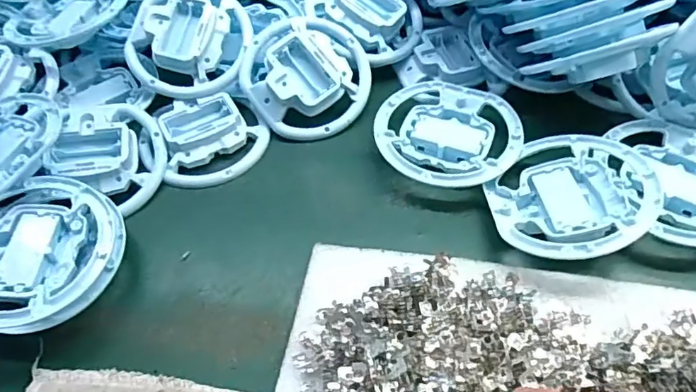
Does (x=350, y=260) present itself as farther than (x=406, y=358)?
Yes

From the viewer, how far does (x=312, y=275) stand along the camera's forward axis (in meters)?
0.34

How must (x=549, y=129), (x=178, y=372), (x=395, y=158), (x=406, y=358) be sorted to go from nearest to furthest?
(x=406, y=358)
(x=178, y=372)
(x=395, y=158)
(x=549, y=129)

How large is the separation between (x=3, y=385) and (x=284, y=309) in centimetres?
16.8

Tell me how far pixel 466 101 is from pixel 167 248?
25.3cm

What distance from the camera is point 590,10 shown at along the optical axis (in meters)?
0.39

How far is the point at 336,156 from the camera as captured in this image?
413 mm

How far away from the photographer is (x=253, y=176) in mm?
408

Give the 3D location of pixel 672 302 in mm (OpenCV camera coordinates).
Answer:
(194, 64, 332)

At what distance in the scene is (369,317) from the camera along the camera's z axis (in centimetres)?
30.6

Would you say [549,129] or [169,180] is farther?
[549,129]

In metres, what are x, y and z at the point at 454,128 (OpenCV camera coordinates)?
(0.081, -0.052, 0.416)

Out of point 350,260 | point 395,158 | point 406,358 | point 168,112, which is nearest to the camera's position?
point 406,358

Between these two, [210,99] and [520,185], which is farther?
[210,99]

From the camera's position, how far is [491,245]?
0.38 meters

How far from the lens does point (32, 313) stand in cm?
30.7

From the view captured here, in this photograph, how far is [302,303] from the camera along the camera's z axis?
331 millimetres

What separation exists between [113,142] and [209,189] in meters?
0.08

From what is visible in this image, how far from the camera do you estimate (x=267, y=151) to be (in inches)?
16.60

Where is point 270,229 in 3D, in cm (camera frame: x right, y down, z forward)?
(-5.4, 2.3, 37.3)

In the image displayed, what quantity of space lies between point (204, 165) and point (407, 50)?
199 millimetres

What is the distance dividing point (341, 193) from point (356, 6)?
6.74 inches

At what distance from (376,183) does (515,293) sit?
0.13 metres
